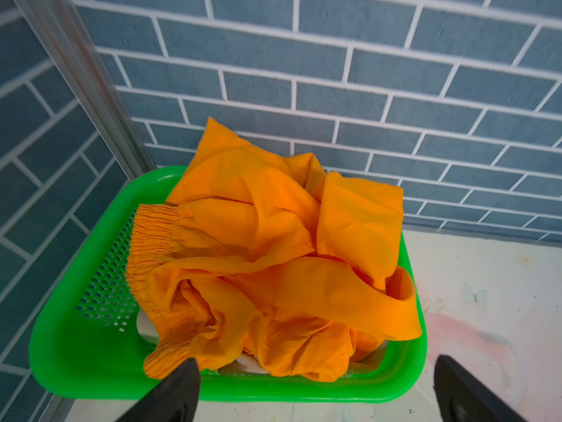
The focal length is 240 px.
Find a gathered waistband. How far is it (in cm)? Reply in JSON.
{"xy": [150, 233], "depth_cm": 25.4}
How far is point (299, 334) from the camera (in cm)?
22.8
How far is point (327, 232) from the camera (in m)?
0.25
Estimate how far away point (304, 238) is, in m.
0.26
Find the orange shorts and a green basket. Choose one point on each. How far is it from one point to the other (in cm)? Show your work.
Orange shorts: pixel (279, 254), depth: about 24.8 cm
Green basket: pixel (77, 364), depth: about 21.9 cm
Difference in the image plane: about 20.3 cm
Depth difference = 24.8 - 21.9 = 2.9 cm
Total distance = sqrt(difference in the image plane^2 + depth difference^2) = sqrt(20.3^2 + 2.9^2) = 20.5 cm
